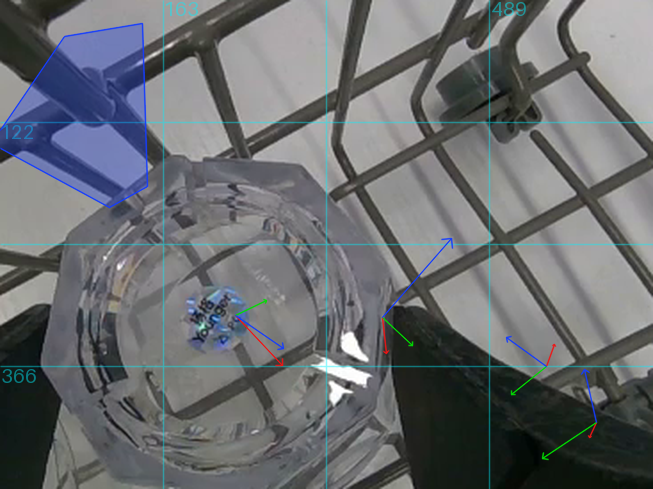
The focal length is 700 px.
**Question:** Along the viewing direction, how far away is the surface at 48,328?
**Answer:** 12.3 centimeters.

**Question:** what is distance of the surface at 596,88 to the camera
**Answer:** 24.5 centimeters.

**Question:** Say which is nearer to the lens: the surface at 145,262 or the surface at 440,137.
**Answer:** The surface at 145,262.

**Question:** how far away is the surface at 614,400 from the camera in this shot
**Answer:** 21.9 centimeters.

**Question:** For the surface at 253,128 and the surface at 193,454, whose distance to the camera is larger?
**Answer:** The surface at 253,128.

